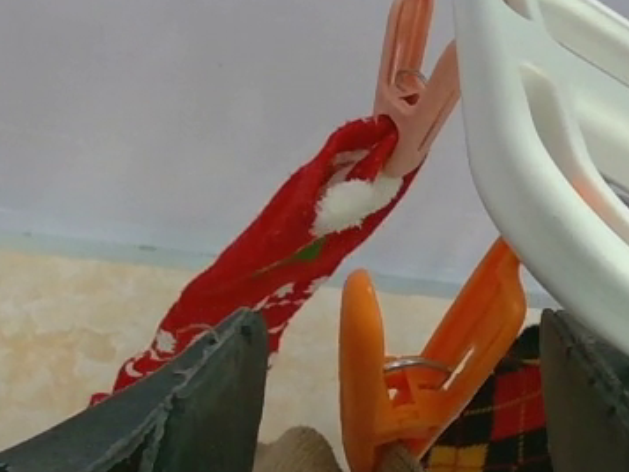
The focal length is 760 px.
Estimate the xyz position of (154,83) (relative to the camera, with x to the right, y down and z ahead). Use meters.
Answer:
(-0.114, -0.111, 0.568)

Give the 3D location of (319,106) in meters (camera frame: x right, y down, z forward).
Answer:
(0.006, -0.102, 0.604)

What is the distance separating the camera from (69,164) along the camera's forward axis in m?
0.614

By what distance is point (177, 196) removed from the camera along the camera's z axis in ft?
2.155

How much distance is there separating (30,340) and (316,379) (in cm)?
22.5

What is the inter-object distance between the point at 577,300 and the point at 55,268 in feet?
1.875

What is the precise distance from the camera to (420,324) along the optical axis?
74.2 cm

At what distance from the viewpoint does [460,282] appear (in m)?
0.813

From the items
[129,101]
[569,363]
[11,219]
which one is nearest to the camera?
[569,363]

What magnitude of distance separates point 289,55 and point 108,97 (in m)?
0.135

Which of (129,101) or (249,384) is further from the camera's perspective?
(129,101)

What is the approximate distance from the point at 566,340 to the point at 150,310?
1.781 feet

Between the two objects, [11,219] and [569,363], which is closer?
[569,363]

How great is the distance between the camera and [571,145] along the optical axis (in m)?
0.120

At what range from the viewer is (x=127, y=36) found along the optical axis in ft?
1.751

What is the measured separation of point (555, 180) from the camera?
0.364ft

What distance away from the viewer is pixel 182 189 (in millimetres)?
651

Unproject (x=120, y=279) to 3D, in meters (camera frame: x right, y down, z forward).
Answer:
(-0.156, 0.035, 0.643)

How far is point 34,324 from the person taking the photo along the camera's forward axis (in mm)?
589

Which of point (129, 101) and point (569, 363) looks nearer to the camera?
point (569, 363)

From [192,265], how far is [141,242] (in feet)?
0.157

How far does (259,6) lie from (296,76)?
67mm

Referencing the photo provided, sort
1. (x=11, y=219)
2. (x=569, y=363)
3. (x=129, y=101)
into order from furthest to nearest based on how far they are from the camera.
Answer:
(x=11, y=219) → (x=129, y=101) → (x=569, y=363)
